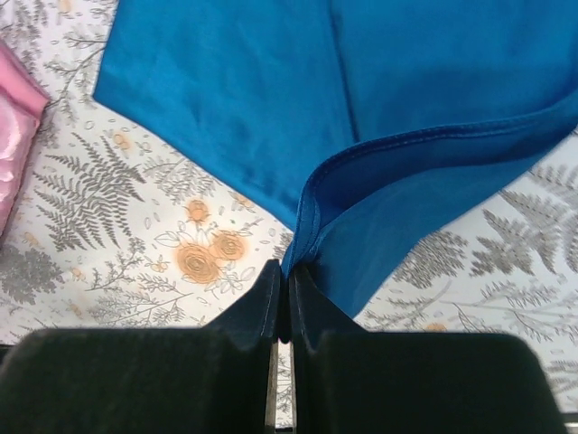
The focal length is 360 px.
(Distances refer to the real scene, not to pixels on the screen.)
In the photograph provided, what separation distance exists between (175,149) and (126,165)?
2.03 inches

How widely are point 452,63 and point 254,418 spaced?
0.673 feet

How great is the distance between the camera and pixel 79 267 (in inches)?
14.62

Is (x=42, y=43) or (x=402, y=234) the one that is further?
(x=42, y=43)

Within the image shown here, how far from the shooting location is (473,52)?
19.0 centimetres

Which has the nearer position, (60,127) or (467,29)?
(467,29)

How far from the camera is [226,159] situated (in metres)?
0.253

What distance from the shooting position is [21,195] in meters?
0.342

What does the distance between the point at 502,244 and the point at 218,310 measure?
251mm

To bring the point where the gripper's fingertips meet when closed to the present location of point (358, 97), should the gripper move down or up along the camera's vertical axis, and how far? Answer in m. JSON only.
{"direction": "up", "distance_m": 0.095}

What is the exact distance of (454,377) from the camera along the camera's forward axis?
3.1 cm

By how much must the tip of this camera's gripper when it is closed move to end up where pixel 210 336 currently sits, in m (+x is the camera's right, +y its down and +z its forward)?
(-0.006, -0.008, -0.115)

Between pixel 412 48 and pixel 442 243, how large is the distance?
0.132 meters

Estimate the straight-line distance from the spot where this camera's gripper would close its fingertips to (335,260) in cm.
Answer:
2.7

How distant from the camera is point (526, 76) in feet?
0.616

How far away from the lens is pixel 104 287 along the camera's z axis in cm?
37.6

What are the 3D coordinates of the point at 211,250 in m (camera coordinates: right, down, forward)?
(-0.068, 0.025, 0.311)

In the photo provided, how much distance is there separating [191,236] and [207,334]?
28.6 centimetres

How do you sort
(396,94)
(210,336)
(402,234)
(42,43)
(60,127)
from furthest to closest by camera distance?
(60,127), (42,43), (402,234), (396,94), (210,336)

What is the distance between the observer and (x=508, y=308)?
10.37 inches

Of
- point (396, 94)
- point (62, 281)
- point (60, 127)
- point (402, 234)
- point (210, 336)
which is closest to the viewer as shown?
point (210, 336)

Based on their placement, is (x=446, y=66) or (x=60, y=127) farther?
(x=60, y=127)

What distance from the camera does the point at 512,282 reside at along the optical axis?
9.94 inches

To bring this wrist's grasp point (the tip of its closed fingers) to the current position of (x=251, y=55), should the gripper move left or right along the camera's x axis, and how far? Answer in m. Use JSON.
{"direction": "left", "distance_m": 0.022}

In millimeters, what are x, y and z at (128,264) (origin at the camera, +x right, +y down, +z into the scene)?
(-158, 43, 348)

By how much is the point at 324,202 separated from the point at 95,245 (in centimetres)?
28.0

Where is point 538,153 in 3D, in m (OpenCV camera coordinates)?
(0.146, -0.040, 0.205)
